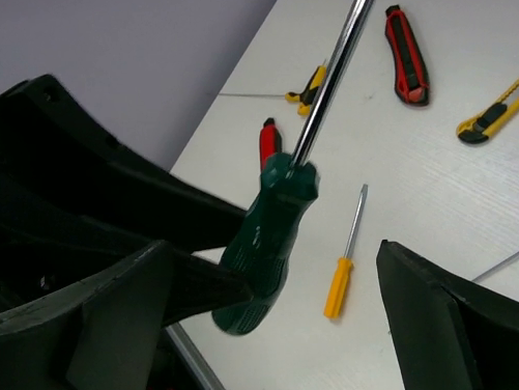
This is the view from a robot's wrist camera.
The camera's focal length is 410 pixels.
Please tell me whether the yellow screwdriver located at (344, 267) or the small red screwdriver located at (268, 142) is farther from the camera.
I'd go with the small red screwdriver.

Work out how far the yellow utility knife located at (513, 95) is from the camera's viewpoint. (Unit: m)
The yellow utility knife located at (513, 95) sits about 0.417 m away.

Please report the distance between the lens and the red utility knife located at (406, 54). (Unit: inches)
It's 19.4 in away.

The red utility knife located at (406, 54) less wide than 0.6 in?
no

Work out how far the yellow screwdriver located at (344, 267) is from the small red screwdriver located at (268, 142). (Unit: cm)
About 21.6 cm, straight-line.

